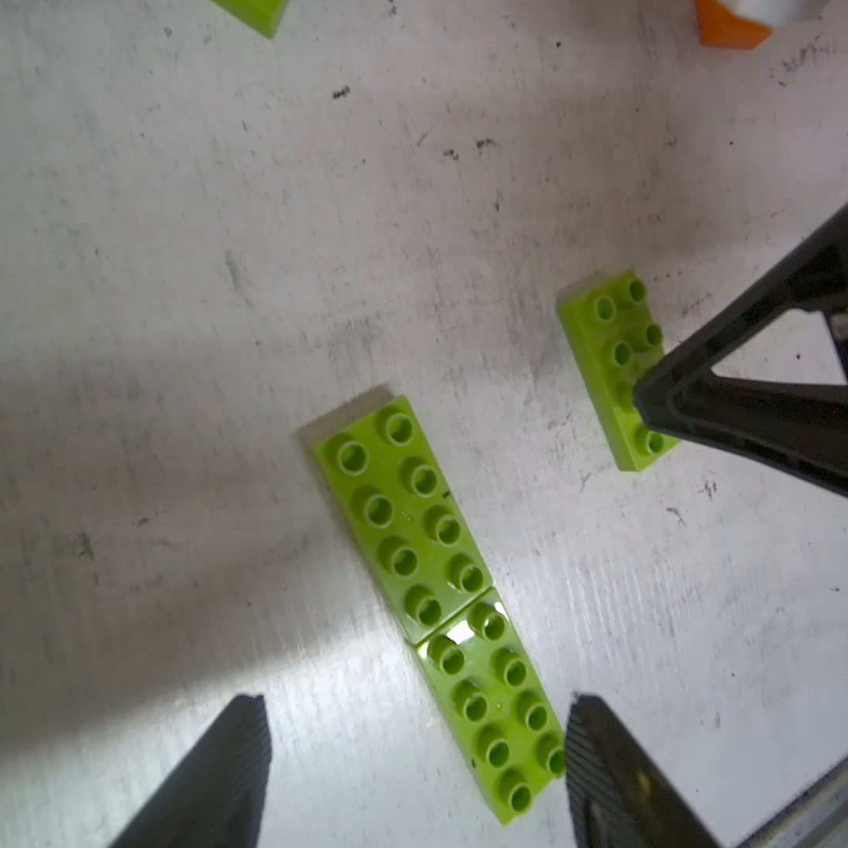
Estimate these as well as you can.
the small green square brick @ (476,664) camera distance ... 16.1 cm
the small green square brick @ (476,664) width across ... 3.2 cm
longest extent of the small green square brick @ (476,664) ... 6.2 cm
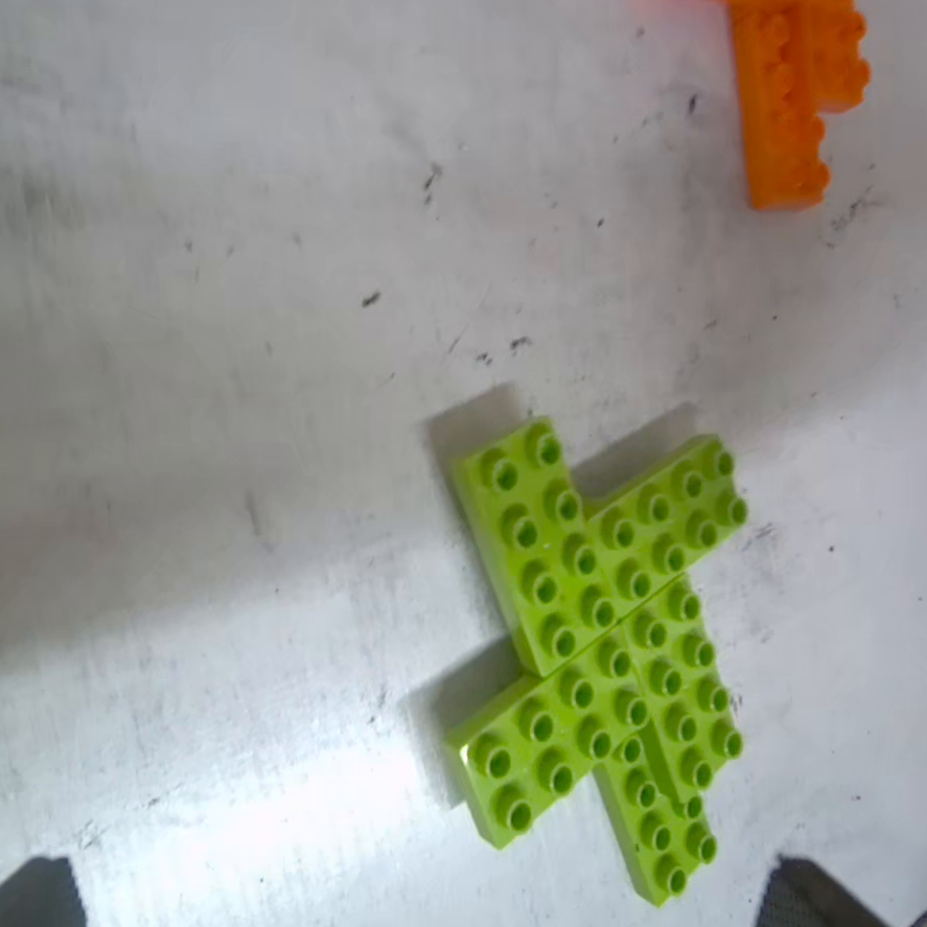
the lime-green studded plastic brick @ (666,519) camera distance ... 21.6 cm
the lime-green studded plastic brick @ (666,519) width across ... 3.3 cm
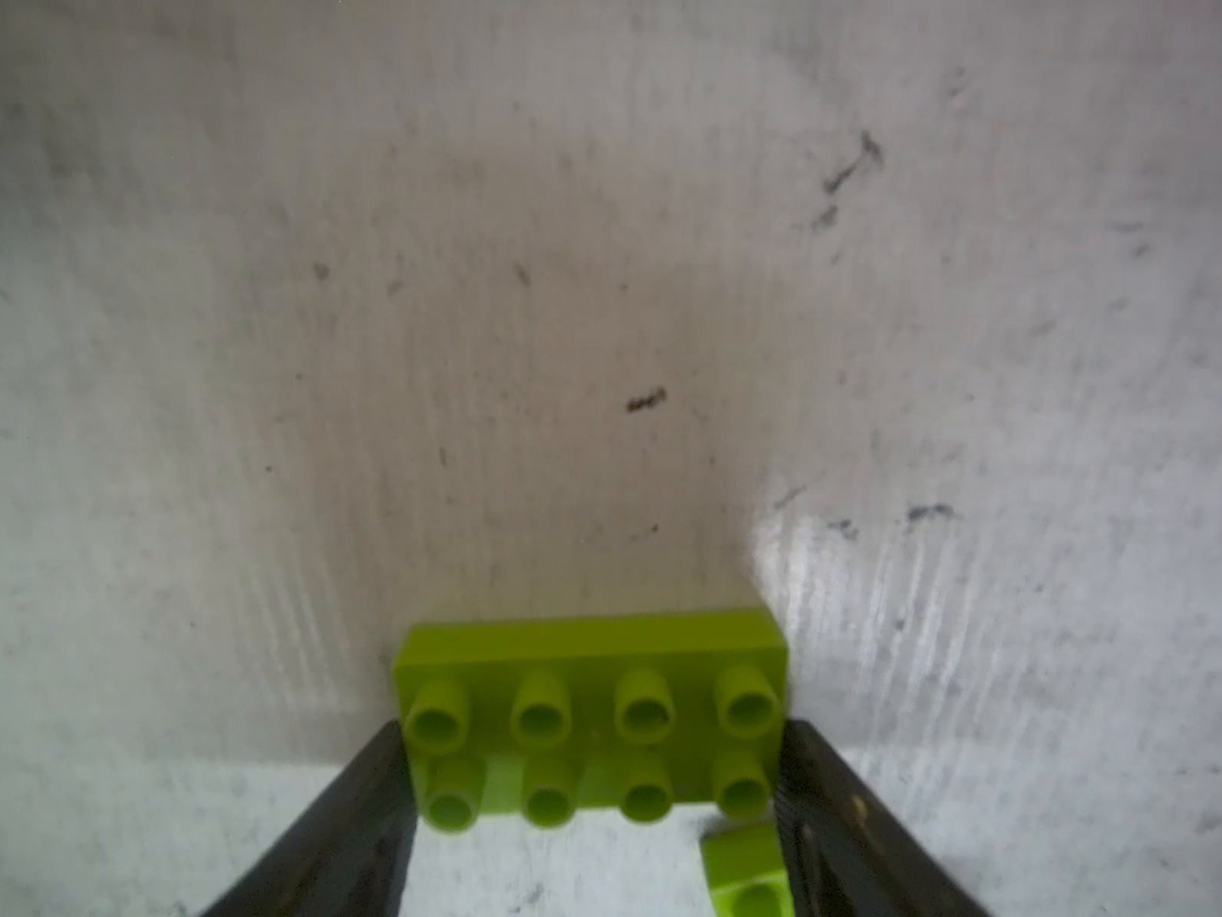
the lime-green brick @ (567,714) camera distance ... 7.9 cm
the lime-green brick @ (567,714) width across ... 3.1 cm
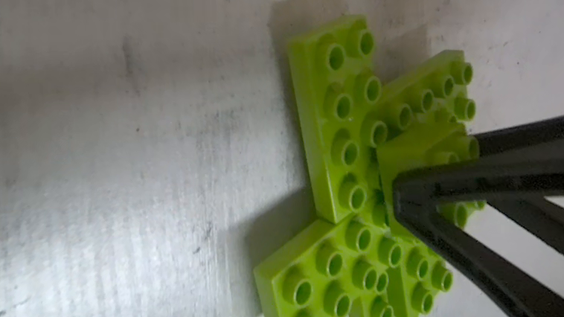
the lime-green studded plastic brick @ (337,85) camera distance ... 17.3 cm
